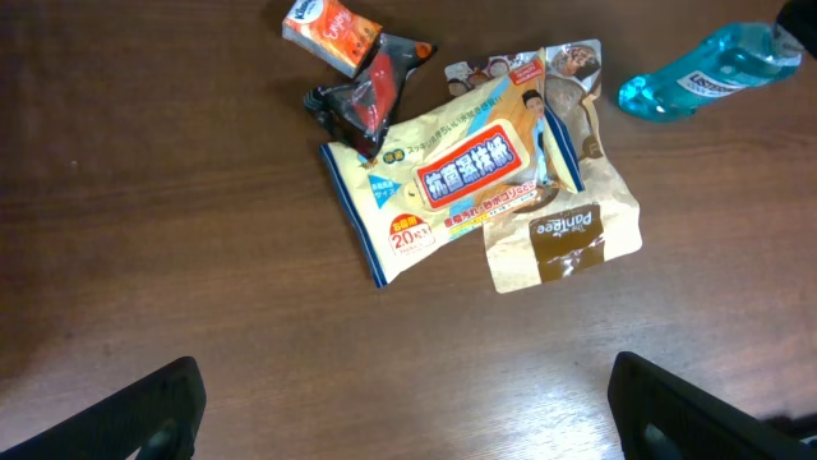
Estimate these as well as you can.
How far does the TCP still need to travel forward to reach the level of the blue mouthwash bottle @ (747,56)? 28.6 centimetres
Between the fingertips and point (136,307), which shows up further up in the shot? point (136,307)
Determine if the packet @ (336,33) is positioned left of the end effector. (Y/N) Y
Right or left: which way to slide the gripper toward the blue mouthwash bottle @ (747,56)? right
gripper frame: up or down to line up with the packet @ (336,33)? up
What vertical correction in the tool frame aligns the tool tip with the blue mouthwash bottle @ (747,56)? up: 5.2 centimetres
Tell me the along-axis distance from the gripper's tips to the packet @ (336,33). 32.6 centimetres
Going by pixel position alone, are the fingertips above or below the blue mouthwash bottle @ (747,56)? below
